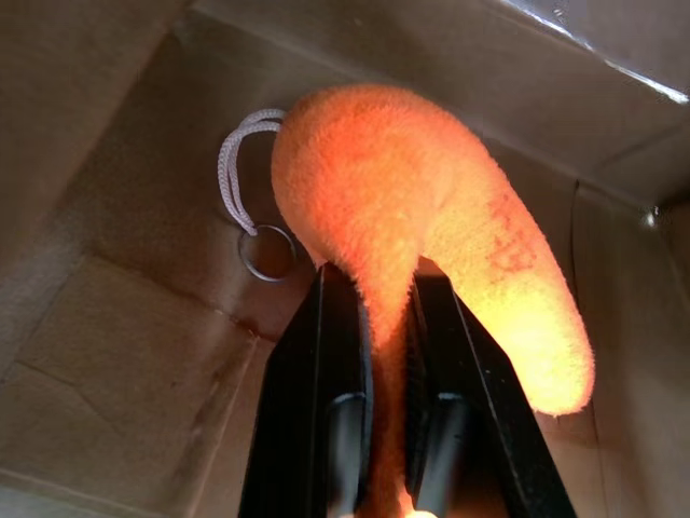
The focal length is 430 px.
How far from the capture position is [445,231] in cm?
10.5

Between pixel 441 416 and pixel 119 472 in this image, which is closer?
pixel 441 416

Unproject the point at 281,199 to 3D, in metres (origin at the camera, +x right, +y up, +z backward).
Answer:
(-0.012, 0.012, -0.093)

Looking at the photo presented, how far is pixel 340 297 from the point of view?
71 millimetres

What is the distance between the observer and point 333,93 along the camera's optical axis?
0.094 metres

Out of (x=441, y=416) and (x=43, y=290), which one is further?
(x=43, y=290)

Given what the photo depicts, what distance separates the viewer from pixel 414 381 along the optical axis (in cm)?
6.7

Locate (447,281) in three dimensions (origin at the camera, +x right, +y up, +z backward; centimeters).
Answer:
(1.9, -0.4, -7.6)

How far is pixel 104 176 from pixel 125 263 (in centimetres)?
3.3

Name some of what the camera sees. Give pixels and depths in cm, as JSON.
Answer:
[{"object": "brown paper walls", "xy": [129, 324], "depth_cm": 11.9}, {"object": "orange plush toy", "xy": [430, 183], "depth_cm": 8.8}]

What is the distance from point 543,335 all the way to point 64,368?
4.80 inches

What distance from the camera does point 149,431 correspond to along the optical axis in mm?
107

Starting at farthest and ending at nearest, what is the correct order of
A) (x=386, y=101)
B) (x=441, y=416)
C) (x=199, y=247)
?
(x=199, y=247)
(x=386, y=101)
(x=441, y=416)

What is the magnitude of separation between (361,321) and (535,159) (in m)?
0.195

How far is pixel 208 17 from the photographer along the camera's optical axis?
18.9 centimetres

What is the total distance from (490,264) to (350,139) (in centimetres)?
5.0

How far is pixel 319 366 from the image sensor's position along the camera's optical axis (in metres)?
0.061

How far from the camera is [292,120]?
9.4cm
